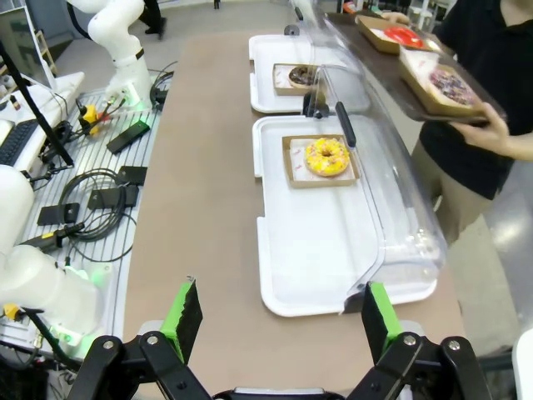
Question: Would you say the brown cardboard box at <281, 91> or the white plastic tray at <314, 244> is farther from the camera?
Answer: The brown cardboard box

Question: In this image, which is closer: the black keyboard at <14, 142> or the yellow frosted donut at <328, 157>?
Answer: The yellow frosted donut

